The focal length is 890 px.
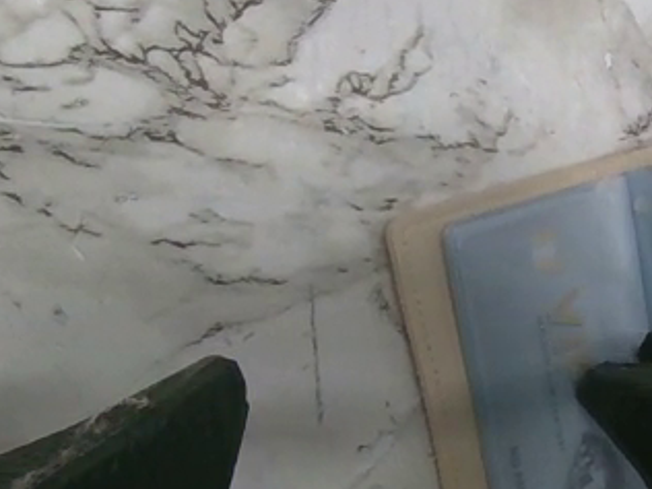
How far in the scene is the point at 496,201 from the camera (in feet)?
0.757

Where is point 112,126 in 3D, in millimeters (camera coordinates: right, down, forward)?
(-42, -24, 197)

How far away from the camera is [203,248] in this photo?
0.204 m

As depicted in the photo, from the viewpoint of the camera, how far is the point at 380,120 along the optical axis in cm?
21.9

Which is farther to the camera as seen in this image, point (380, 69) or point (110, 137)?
point (380, 69)

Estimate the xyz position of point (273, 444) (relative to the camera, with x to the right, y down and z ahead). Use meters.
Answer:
(-0.011, 0.046, 0.211)

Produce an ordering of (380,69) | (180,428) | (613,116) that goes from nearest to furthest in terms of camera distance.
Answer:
1. (180,428)
2. (380,69)
3. (613,116)

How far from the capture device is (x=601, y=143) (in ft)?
0.797

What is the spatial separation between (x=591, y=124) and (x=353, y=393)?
3.87 inches

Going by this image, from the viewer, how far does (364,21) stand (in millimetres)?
216

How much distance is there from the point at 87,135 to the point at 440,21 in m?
0.086

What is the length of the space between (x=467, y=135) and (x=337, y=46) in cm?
3.9

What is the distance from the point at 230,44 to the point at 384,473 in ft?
0.349

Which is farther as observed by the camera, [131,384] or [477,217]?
[477,217]

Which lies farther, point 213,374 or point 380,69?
point 380,69

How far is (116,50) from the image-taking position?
19.7 centimetres

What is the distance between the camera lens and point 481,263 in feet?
0.752

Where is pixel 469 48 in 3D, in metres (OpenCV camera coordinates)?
(0.036, -0.050, 0.226)

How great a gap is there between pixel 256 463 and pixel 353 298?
0.043 metres

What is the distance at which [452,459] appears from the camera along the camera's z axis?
0.746 ft

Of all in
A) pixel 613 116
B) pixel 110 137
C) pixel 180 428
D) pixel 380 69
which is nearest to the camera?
pixel 180 428

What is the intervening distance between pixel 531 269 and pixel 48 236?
11.5cm

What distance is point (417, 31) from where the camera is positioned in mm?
221
